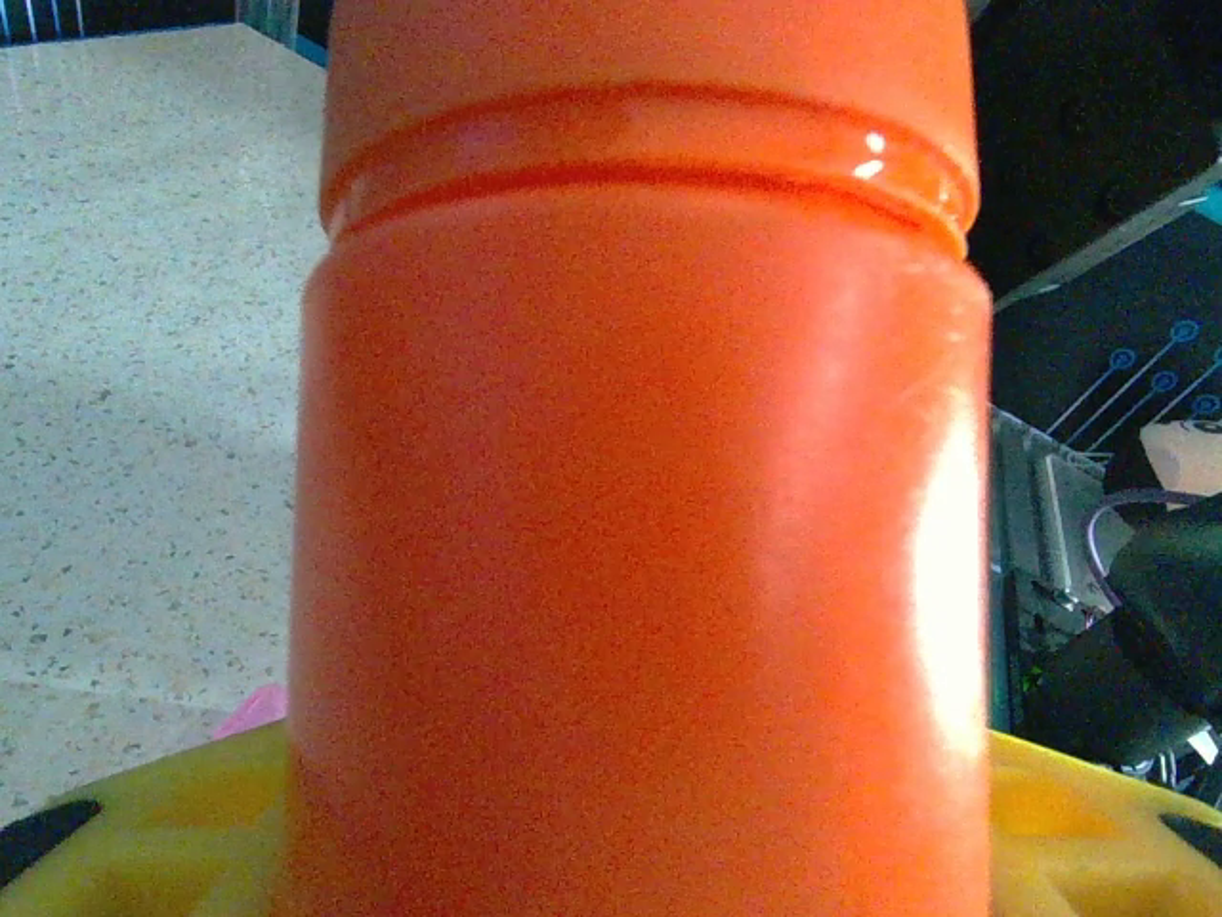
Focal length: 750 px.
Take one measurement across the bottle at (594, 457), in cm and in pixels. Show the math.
True size ≈ 5.2 cm
Edges: (300, 457), (985, 459)
Size in the image = √((985 - 300)² + (459 - 457)²) = 685 px
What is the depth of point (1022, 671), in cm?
40.3
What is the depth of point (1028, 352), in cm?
60.6
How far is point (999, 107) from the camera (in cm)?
13.2
